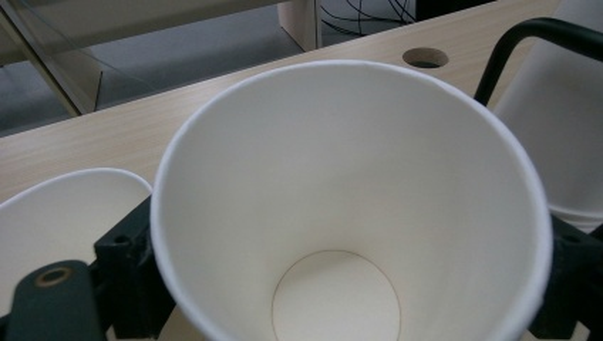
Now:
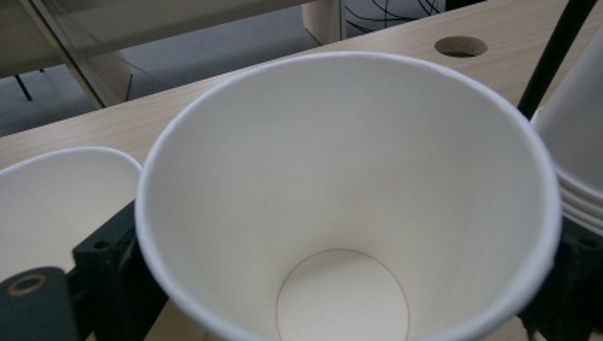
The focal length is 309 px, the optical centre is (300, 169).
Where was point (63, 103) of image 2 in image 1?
[27, 100]
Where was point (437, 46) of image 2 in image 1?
[404, 56]
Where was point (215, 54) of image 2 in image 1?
[190, 52]
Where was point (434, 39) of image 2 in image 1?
[402, 49]
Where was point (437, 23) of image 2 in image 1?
[406, 34]
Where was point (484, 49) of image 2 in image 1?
[446, 60]
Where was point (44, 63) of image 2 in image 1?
[6, 59]
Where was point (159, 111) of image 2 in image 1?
[144, 117]
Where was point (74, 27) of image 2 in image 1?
[39, 22]
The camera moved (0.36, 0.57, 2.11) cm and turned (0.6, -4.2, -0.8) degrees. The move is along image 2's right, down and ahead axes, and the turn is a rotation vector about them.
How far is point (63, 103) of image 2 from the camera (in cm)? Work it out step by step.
In image 1: (27, 100)
Lens distortion: small
With the camera's turn undone = (27, 100) rotated by (-0.6, 4.2, 0.8) degrees = (66, 104)
Shift in x = 66 - 63 = 3 px, too small to triangulate
Estimated depth ≈ 178.6 cm
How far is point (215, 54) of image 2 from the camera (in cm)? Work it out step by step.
In image 1: (190, 52)
Lens distortion: small
With the camera's turn undone = (190, 52) rotated by (-0.6, 4.2, 0.8) degrees = (217, 57)
Shift in y = 57 - 54 = 3 px, too small to triangulate
Estimated depth ≈ 190.6 cm
